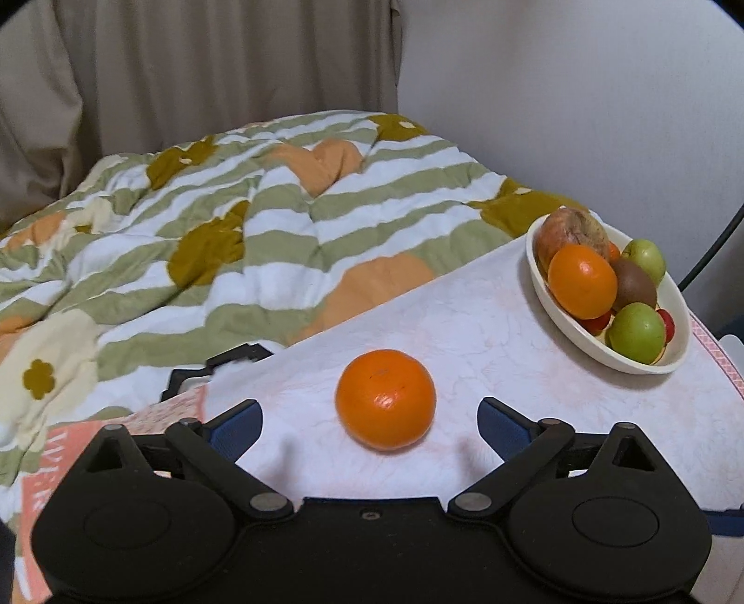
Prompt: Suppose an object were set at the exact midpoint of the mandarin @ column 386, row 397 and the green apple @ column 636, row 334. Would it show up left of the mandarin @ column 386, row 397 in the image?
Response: No

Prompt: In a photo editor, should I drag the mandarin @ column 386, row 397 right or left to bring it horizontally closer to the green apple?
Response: Right

